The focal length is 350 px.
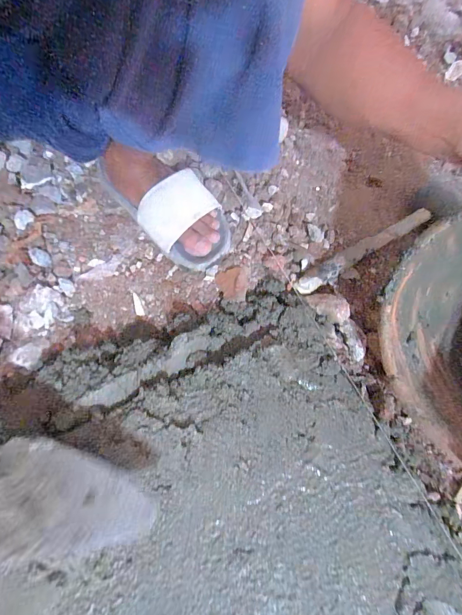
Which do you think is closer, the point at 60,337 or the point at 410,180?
the point at 60,337

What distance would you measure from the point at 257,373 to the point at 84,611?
0.871 feet

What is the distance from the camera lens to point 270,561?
32.7 centimetres

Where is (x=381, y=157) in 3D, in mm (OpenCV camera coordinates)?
(270, -270, 629)

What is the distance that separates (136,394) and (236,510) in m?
0.16

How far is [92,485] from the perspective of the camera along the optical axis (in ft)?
1.00

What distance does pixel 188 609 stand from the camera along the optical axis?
31.1 cm

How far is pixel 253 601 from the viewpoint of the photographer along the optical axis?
1.030ft

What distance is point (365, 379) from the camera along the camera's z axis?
17.40 inches

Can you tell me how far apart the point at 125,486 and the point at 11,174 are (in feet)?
1.72

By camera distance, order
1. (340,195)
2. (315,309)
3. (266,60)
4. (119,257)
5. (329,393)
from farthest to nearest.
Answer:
(340,195), (119,257), (315,309), (329,393), (266,60)

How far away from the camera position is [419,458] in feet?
1.35

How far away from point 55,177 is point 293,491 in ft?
1.88

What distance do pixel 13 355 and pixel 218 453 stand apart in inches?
11.08

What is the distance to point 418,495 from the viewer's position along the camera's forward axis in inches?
14.19

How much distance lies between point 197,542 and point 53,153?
2.083 ft

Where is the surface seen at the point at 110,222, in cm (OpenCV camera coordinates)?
(-18.4, -13.0, 53.2)

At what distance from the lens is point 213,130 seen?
283mm

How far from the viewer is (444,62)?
700mm

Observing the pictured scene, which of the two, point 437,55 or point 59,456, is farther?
point 437,55

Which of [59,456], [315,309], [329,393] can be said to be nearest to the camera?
[59,456]

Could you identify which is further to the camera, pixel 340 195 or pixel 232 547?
pixel 340 195

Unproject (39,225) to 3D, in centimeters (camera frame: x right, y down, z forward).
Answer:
(-28.0, -12.1, 51.1)
